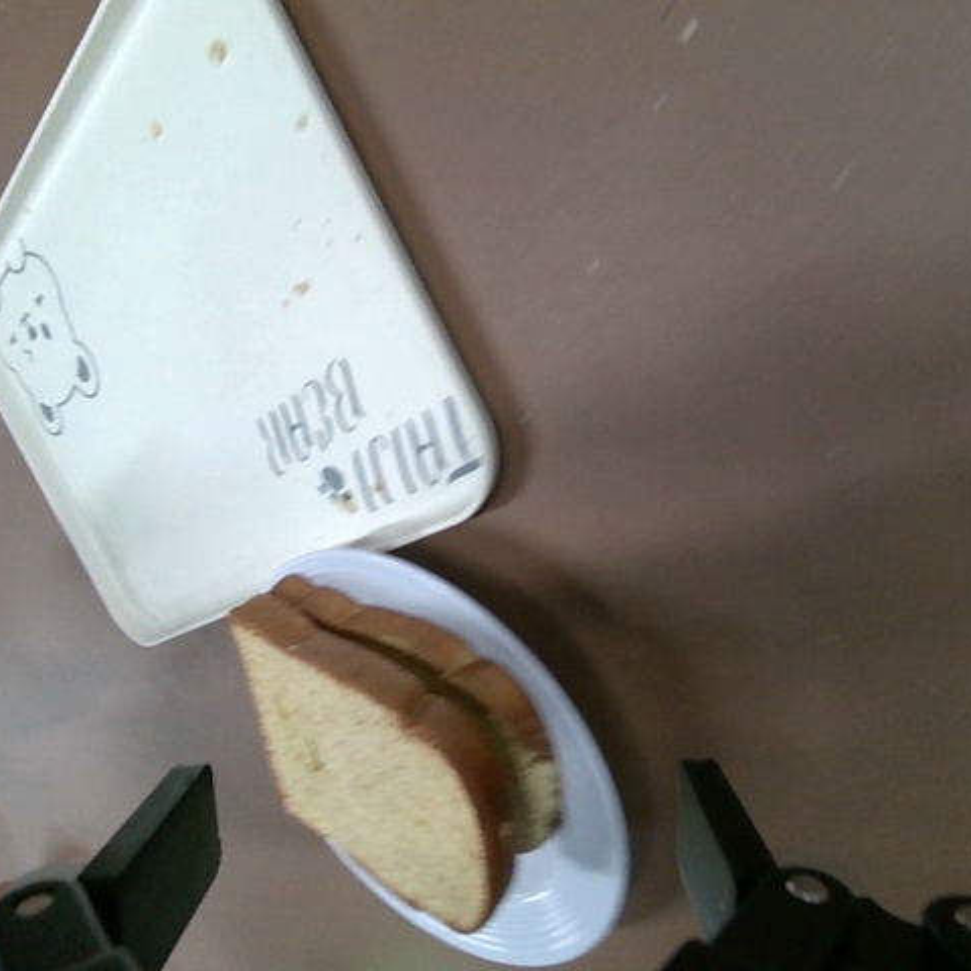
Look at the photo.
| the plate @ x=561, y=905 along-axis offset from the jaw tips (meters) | 0.160 |
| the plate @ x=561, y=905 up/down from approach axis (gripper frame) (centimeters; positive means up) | -14.1 |
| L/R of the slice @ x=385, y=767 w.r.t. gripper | left |
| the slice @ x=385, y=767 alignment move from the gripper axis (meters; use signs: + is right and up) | [-0.033, -0.065] |
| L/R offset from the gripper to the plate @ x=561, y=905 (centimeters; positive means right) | 3.9 |
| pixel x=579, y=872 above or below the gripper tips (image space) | below |
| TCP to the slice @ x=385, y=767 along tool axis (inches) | 5.3 |
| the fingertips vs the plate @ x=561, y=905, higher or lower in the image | higher |
